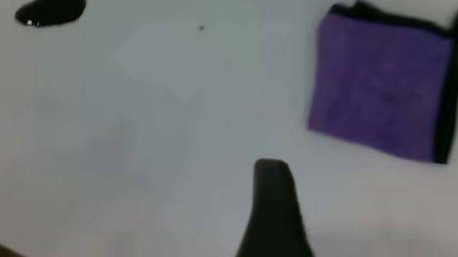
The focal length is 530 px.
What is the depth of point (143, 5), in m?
0.51
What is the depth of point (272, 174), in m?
0.11
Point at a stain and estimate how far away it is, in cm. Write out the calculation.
Position in the image: (50, 8)
Opposite edges: (15, 18), (85, 0)
Apparent size = √((85 − 15)² + (18 − 0)²) = 72 px
True size ≈ 7.2 cm
Distance from the camera = focal length × true size ÷ apparent size = 530 × 7.2 ÷ 72 = 53.0 cm
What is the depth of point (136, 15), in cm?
51.2
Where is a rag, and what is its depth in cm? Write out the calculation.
Position in the image: (381, 94)
Opposite edges: (379, 150), (397, 15)
Apparent size = √((397 − 379)² + (150 − 15)²) = 136 px
True size ≈ 11.8 cm
Distance from the camera = focal length × true size ÷ apparent size = 530 × 11.8 ÷ 136 = 46.0 cm
